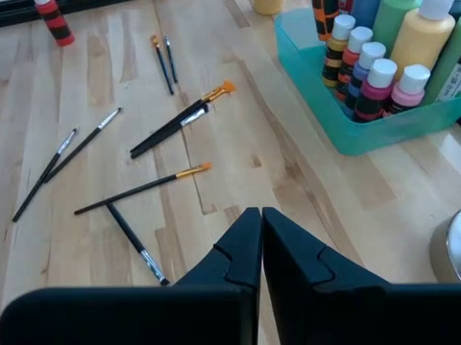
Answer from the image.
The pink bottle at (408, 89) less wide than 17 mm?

No

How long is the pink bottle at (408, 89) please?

54 mm.

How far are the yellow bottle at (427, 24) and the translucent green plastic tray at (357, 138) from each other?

Just about 134 mm.

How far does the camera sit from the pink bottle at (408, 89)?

Roughly 333 mm.

